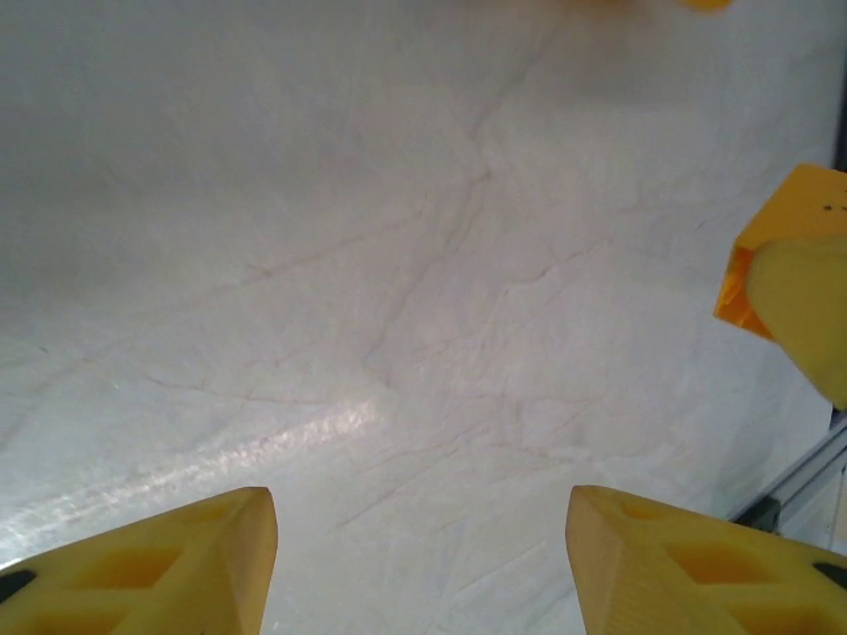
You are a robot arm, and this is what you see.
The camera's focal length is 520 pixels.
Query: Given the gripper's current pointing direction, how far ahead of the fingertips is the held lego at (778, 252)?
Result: Around 1.9 inches forward.
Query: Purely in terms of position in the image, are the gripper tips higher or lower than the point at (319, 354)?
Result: The gripper tips are lower in the image.
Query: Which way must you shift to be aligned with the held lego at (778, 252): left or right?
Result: That's right.
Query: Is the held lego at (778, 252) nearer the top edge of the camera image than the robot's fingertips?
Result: Yes.
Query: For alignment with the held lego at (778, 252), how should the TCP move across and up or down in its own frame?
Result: Move the gripper 3.4 inches right and 1.3 inches up.
